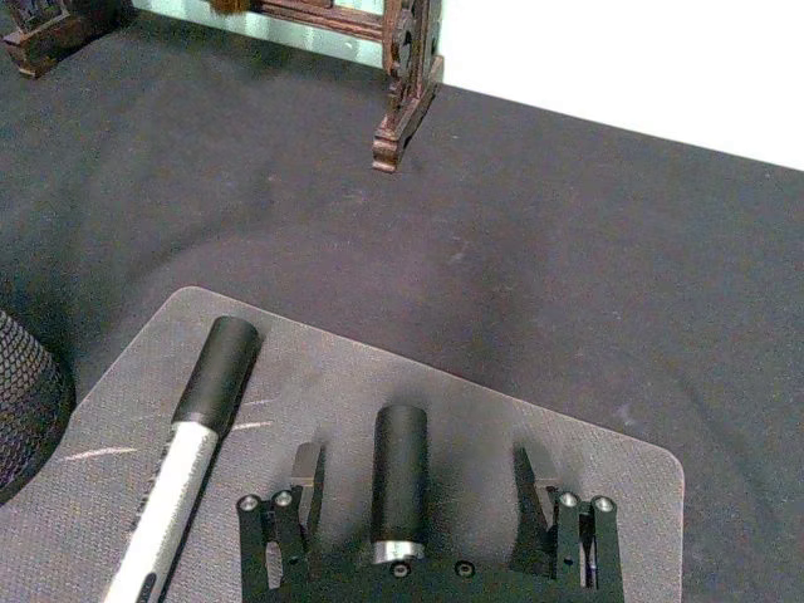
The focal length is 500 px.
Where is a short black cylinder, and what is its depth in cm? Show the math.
Position in the image: (400, 471)
Endpoints: (372, 483), (426, 485)
Size in the image = sqrt((426 - 372)^2 + (485 - 483)^2) = 54 px
Real size: about 1.8 cm
Depth = focal length * real size / size in the image = 500 * 1.8 / 54 = 16.7 cm
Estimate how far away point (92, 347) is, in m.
0.211
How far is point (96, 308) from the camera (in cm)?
22.3
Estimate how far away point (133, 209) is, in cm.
26.1
